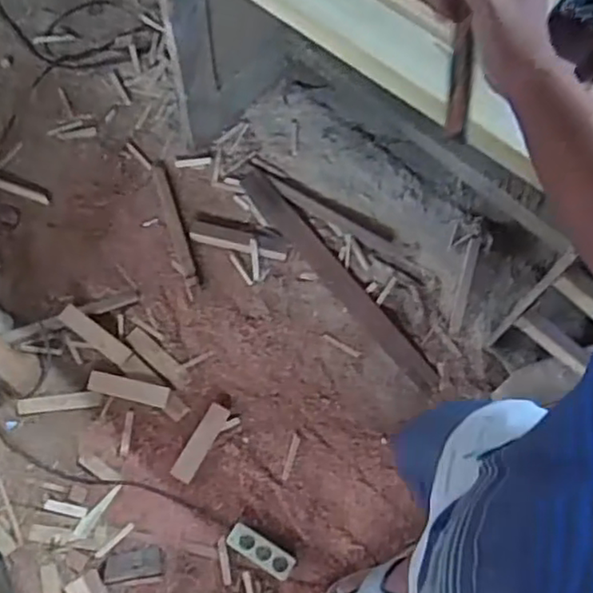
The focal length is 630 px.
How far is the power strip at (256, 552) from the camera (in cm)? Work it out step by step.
Opposite edges: (229, 532), (291, 573)
True size ~ 17.3 cm
Size in pixels = sqrt((291 - 229)**2 + (573 - 532)**2) = 74 px
Distance = focal length * true size / size in pixels = 630 * 17.3 / 74 = 147.3 cm
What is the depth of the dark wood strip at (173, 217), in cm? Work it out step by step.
Opposite edges: (155, 161), (194, 287)
True size ~ 35.6 cm
Size in pixels = sqrt((194 - 155)**2 + (287 - 161)**2) = 132 px
Distance = focal length * true size / size in pixels = 630 * 35.6 / 132 = 169.9 cm
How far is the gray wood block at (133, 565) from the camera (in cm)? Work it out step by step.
Opposite edges: (101, 571), (164, 560)
True size ~ 15.3 cm
Size in pixels = sqrt((164 - 101)**2 + (571 - 560)**2) = 64 px
Distance = focal length * true size / size in pixels = 630 * 15.3 / 64 = 150.6 cm
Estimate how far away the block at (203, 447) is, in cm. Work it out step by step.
Opposite edges: (225, 407), (175, 479)
True size ~ 21.5 cm
Size in pixels = sqrt((225 - 175)**2 + (479 - 407)**2) = 88 px
Distance = focal length * true size / size in pixels = 630 * 21.5 / 88 = 153.9 cm
